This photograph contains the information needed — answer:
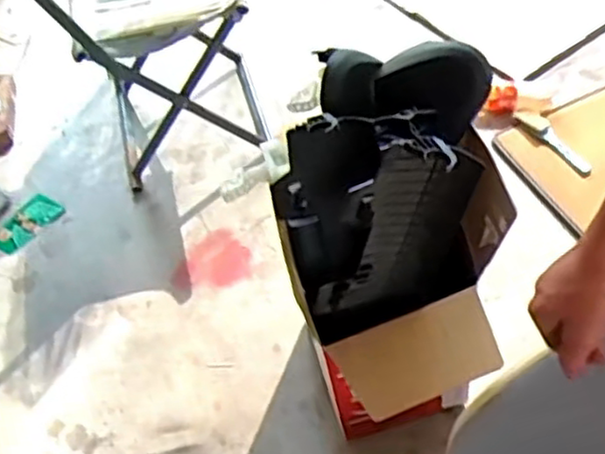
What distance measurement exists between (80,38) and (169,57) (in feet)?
0.543

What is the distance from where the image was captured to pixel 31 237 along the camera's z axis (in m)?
1.409

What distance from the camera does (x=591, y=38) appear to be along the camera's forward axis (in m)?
1.720

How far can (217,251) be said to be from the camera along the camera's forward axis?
4.638 feet

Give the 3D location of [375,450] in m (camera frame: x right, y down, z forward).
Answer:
(0.125, 0.383, 1.203)

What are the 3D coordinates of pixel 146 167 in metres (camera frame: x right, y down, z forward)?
(-0.335, -0.127, 1.498)

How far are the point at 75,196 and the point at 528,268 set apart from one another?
0.926 meters

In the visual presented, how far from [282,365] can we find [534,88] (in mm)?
861

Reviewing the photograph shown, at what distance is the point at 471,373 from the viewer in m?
0.855

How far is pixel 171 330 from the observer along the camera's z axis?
1301 millimetres

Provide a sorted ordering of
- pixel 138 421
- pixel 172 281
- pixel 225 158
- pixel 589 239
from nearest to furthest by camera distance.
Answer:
pixel 589 239
pixel 138 421
pixel 172 281
pixel 225 158

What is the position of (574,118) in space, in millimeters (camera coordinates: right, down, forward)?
(604, -240, 1560)

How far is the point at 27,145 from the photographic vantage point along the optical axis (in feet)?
5.058

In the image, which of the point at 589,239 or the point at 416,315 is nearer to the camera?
the point at 589,239

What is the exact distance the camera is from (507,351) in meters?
1.279

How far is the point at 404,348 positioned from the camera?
2.876 ft

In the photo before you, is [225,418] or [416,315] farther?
[225,418]

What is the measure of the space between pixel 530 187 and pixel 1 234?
1.068 metres

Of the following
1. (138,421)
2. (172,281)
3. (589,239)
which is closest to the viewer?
(589,239)

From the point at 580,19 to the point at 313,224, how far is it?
1.287 metres

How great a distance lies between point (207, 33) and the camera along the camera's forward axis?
1.318m

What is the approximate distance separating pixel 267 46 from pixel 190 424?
1014 mm

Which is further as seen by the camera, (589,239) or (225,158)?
(225,158)
